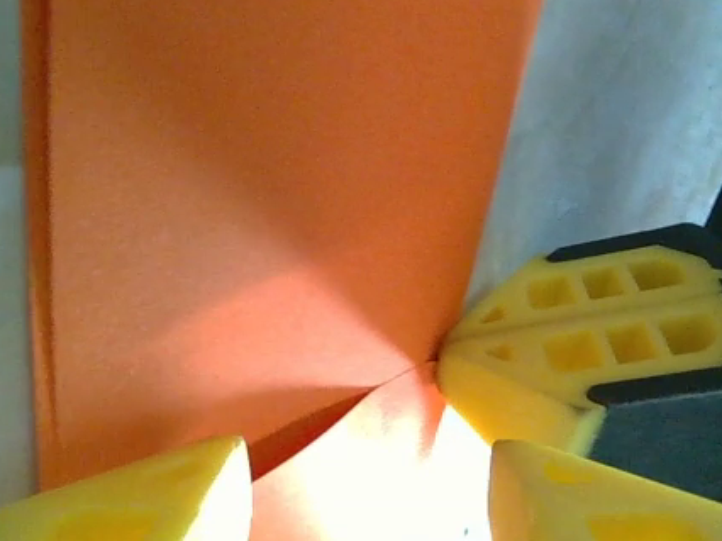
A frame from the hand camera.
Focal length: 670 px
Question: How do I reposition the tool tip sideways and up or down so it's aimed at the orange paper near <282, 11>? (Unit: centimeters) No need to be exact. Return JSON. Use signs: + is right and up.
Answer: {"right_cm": -1, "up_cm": 6}

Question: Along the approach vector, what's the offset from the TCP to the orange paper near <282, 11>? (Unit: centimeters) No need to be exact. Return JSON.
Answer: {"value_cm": 2}

